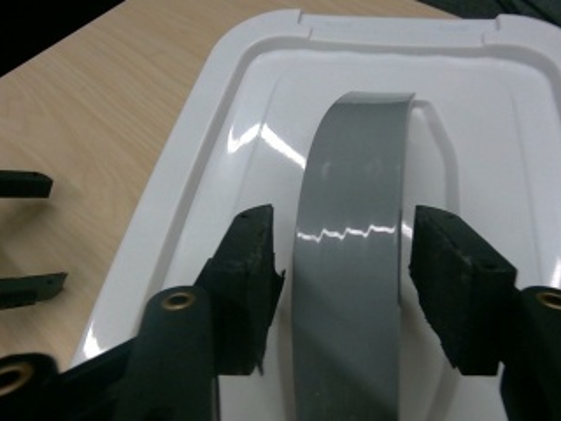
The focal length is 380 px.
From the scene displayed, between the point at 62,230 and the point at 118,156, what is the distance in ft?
0.24

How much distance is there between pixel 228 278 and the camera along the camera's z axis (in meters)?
0.08

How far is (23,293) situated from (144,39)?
28.7 centimetres

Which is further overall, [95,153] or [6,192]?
[95,153]

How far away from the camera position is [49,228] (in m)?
0.31

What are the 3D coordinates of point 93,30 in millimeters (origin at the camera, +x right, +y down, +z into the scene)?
(-206, -200, 438)

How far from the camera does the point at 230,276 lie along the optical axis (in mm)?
76

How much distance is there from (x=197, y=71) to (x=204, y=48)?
3.4 cm

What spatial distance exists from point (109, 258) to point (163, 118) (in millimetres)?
136

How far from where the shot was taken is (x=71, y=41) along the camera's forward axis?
43.3 centimetres

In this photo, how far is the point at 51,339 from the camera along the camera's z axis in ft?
0.87

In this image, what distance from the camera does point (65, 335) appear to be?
264 mm

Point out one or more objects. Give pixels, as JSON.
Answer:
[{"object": "lid", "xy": [553, 132]}, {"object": "arched grey handle", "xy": [353, 202]}]

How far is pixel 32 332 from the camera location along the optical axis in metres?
0.27

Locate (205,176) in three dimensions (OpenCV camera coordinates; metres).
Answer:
(-0.050, -0.023, 0.265)

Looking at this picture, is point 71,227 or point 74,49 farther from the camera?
point 74,49

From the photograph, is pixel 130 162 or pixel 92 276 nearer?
pixel 92 276

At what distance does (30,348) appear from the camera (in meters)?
0.27
